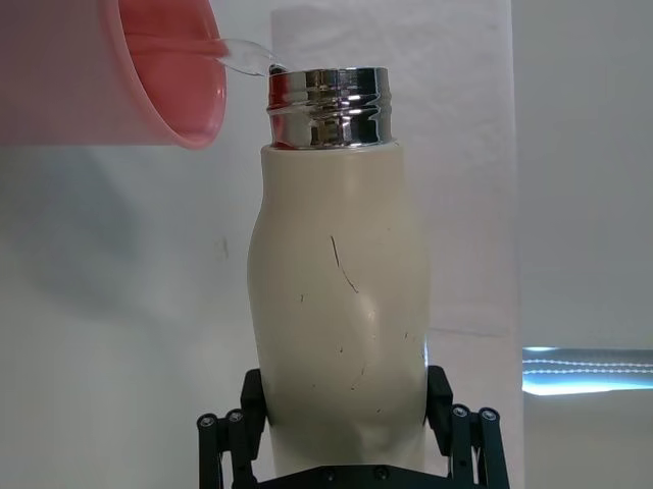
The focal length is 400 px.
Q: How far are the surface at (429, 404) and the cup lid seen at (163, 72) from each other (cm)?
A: 17.2
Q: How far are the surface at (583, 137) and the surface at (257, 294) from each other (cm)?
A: 77.1
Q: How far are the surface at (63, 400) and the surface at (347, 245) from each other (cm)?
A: 15.4
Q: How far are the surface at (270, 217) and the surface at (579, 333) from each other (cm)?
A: 78.2
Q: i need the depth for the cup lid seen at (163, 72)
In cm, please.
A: 16.3
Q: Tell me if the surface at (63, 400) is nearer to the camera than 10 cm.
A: No.
